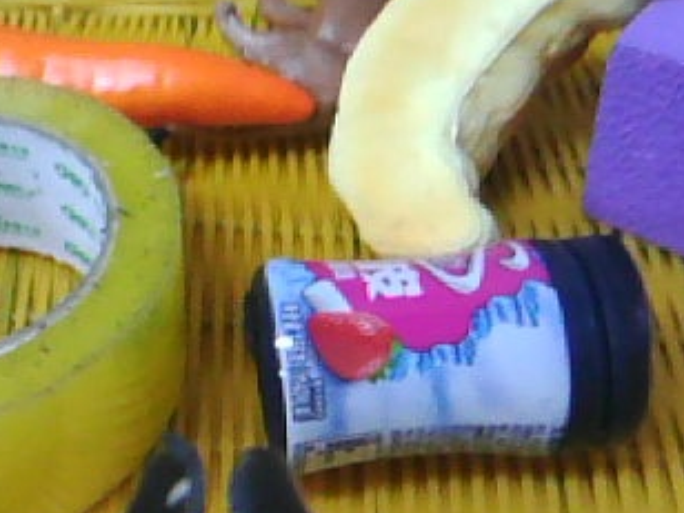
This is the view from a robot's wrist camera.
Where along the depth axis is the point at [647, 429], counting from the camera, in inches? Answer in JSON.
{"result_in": 10.6}

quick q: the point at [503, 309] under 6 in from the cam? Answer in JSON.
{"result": false}

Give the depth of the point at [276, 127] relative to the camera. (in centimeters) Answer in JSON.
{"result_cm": 32.2}

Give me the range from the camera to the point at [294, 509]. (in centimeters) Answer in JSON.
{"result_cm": 9.8}

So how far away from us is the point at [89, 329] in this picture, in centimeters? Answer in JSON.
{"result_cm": 21.9}

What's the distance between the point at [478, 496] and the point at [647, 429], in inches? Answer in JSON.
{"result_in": 1.8}

